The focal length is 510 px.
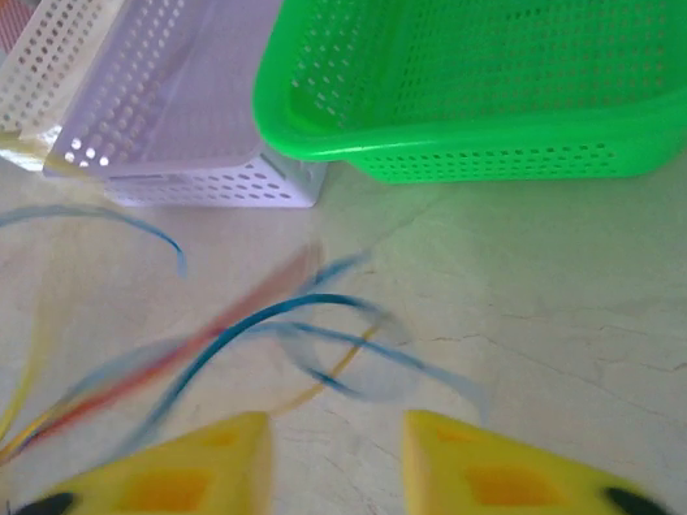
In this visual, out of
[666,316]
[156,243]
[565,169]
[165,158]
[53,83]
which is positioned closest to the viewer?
[666,316]

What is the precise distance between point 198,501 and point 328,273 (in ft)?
0.93

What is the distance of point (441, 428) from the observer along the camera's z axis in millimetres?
83

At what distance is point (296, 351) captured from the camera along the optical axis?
33.8cm

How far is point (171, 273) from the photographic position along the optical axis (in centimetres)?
42.7

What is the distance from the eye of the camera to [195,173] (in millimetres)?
356

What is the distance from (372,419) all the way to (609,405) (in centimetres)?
12.2

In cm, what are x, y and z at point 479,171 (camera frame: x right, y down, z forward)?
(7.8, -5.0, 29.5)

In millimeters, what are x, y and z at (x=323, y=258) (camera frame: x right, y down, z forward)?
(-14, 0, 360)

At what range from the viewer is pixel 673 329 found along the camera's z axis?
247 mm

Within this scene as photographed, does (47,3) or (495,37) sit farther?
(47,3)

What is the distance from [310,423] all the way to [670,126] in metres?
0.24

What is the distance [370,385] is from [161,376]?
0.17 metres

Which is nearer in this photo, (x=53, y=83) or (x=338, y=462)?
(x=338, y=462)

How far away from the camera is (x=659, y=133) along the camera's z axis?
0.20 m

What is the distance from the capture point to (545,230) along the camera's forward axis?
29.4 centimetres

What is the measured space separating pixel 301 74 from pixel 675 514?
0.992ft

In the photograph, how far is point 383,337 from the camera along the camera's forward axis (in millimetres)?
314

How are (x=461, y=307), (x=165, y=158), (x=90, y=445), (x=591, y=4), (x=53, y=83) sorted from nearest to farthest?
(x=461, y=307) < (x=591, y=4) < (x=90, y=445) < (x=165, y=158) < (x=53, y=83)

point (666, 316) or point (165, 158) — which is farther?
point (165, 158)

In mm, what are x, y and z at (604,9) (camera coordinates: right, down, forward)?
(169, -160, 330)

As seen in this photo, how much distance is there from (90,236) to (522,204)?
0.41m

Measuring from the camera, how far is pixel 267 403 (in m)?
0.33
